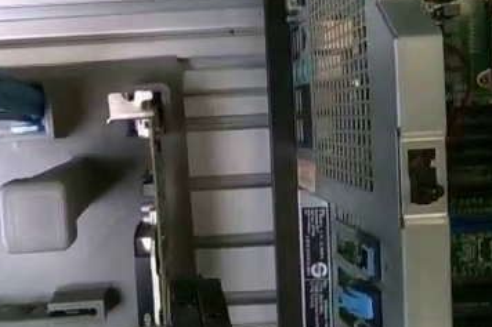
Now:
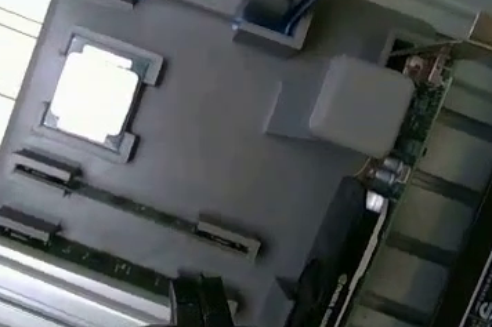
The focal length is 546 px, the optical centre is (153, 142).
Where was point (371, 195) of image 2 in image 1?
[141, 241]
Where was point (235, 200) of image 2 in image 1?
[77, 269]
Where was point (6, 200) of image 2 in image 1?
out of view
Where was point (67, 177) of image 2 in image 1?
out of view
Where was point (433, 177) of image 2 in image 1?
[233, 176]
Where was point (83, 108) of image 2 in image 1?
out of view
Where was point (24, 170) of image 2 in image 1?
out of view
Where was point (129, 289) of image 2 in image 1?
out of view
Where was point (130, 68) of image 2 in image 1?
out of view
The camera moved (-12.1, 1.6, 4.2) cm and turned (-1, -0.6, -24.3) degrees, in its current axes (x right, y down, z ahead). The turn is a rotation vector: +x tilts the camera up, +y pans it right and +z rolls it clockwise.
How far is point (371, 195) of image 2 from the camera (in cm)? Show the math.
Same point in image 1: (141, 241)
Lens distortion: small
Without the rotation = (141, 241) rotated by (1, 0.6, 24.3) degrees = (109, 219)
Parallax in x = 109 − 371 = -262 px
Pixels from centre = 109 − 153 = -44 px
Depth = (focal length × move right − pixels from centre × move ahead) ÷ parallax = (546 × (-12.1) − (-44) × 4.2) ÷ (-262) = (-6606.6 − (-184.8)) ÷ (-262) = -6421.8 ÷ (-262) = 24.5 cm
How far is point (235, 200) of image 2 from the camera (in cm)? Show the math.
Same point in image 1: (77, 269)
Lens distortion: small
Without the rotation = (77, 269) rotated by (1, 0.6, 24.3) degrees = (40, 218)
Parallax in x = 40 − 235 = -195 px
Pixels from centre = 40 − 153 = -113 px
Depth = (focal length × move right − pixels from centre × move ahead) ÷ parallax = (546 × (-12.1) − (-113) × 4.2) ÷ (-195) = (-6606.6 − (-474.6)) ÷ (-195) = -6132 ÷ (-195) = 31.4 cm
